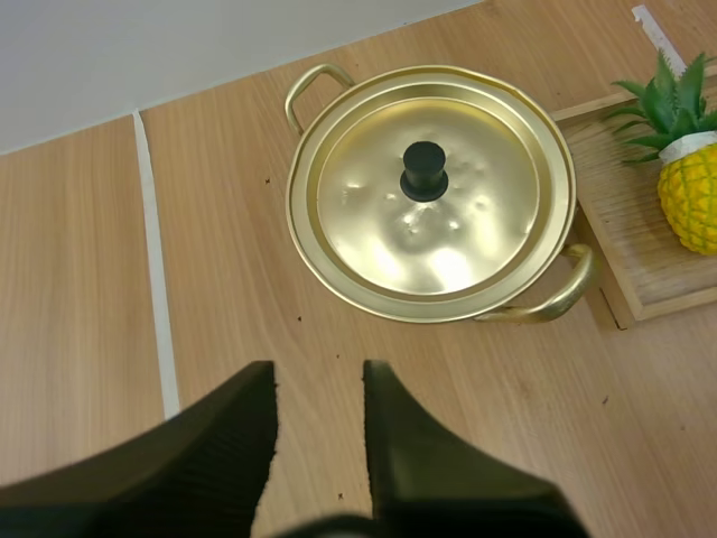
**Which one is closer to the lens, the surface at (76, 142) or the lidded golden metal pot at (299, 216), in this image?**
The lidded golden metal pot at (299, 216)

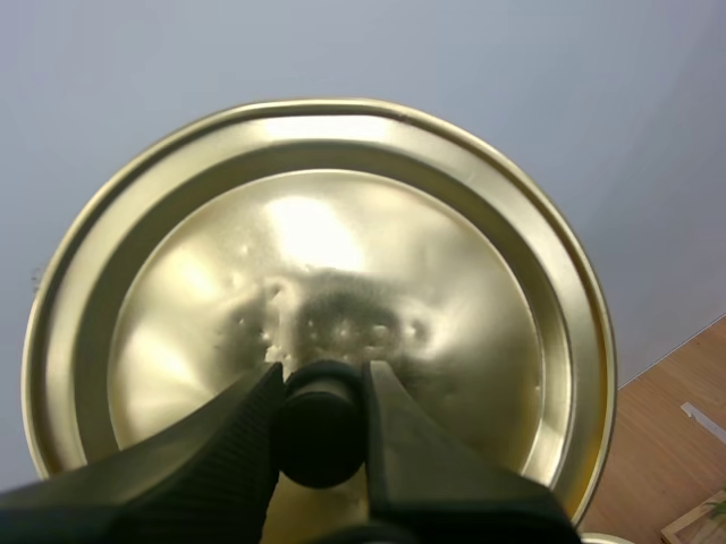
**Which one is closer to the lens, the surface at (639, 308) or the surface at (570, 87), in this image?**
The surface at (570, 87)

